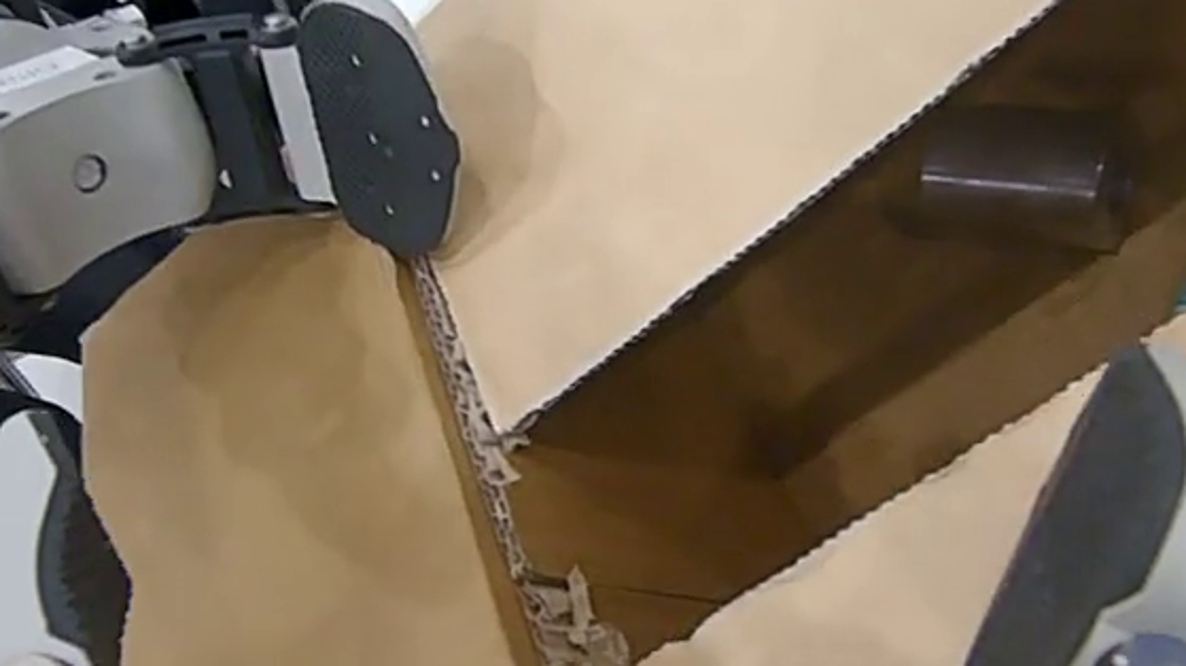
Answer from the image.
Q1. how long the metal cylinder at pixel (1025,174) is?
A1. 2.3 inches

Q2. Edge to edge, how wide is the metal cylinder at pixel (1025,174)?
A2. 1.5 inches

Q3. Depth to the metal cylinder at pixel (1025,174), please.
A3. 11.3 inches

